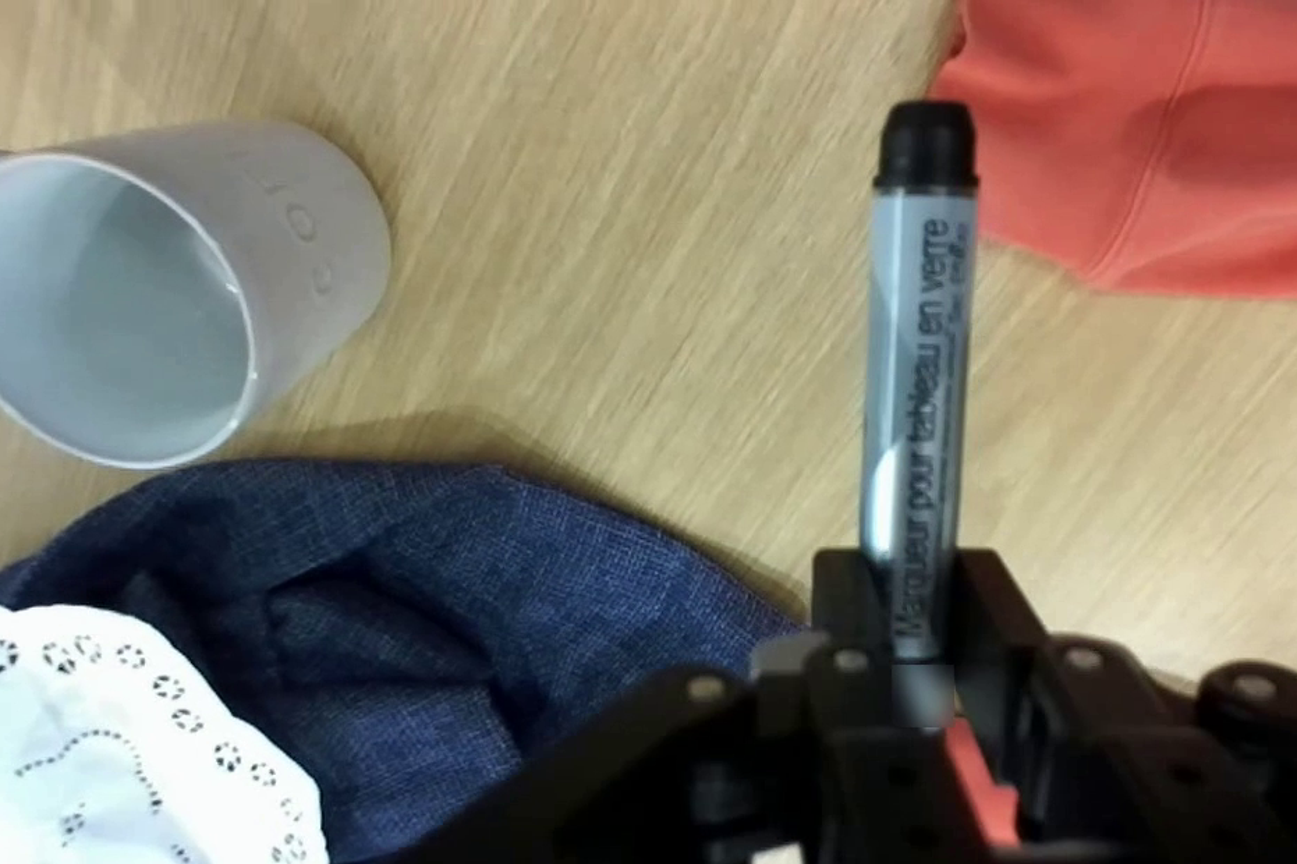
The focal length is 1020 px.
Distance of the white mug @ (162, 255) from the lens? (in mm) around 344 mm
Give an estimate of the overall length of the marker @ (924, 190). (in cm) around 8.4 cm
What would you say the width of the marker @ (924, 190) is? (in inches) around 0.6 in
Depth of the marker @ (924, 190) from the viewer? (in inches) around 5.8 in
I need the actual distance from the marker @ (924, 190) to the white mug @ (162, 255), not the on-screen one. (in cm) around 29.5 cm
